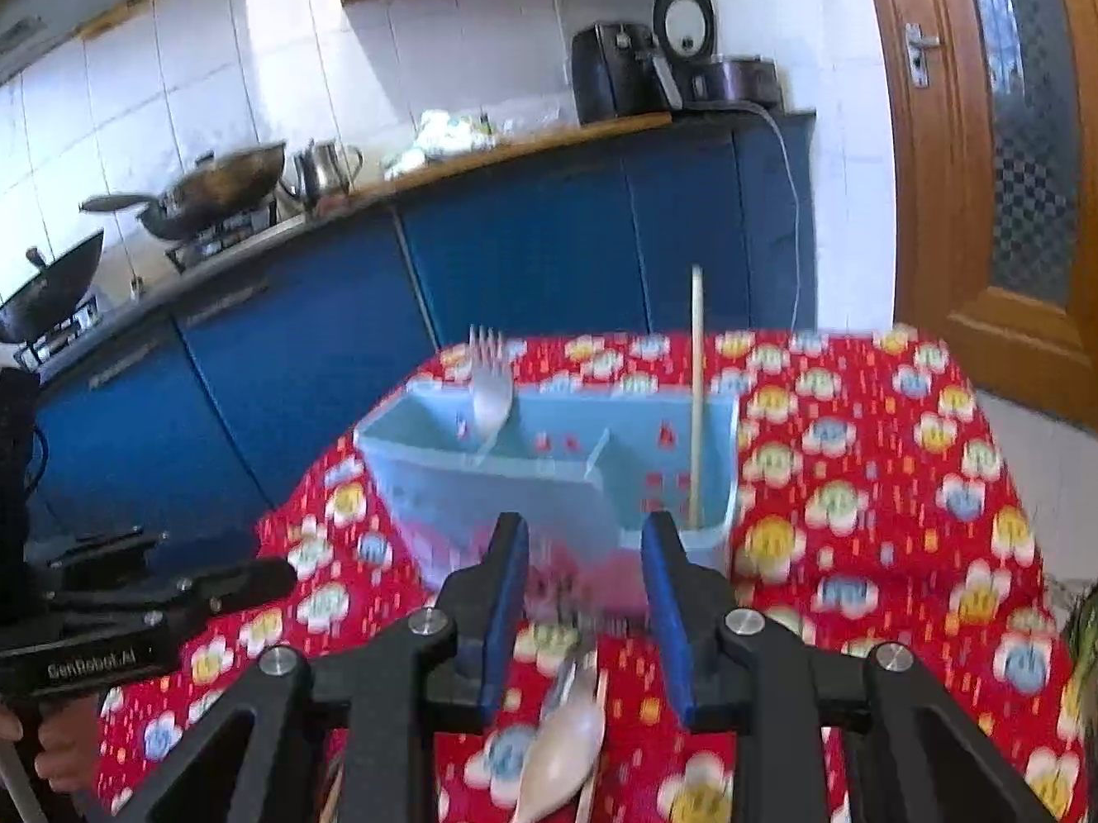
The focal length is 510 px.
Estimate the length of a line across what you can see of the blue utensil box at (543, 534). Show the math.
Physical size ≈ 12.1 cm
Edges: (541, 618), (547, 392)
Size in the image = √((547 − 541)² + (618 − 392)²) = 226 px
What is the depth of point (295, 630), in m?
0.267
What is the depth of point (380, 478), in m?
0.255
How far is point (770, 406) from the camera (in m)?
0.377
